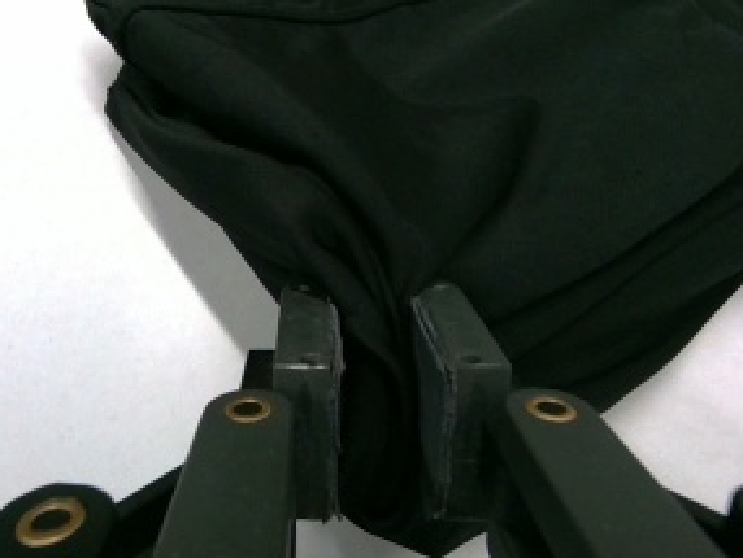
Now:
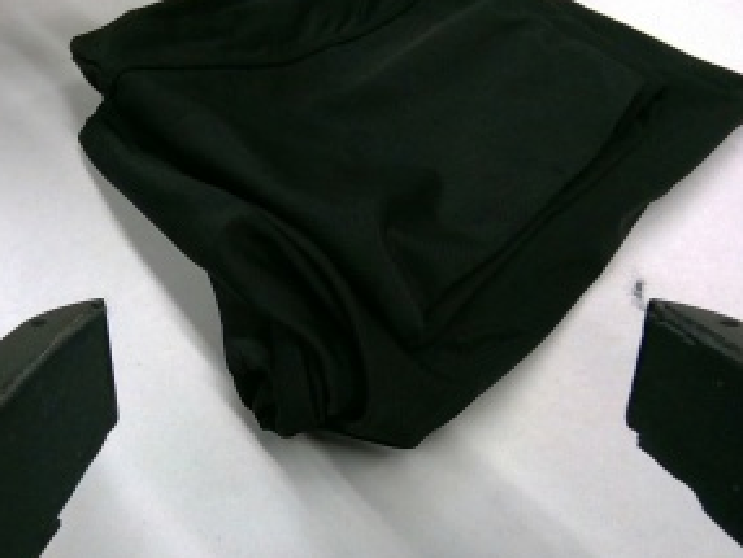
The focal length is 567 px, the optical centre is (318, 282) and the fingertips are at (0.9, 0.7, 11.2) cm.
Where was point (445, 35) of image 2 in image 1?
[549, 7]
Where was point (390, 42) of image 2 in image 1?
[477, 12]
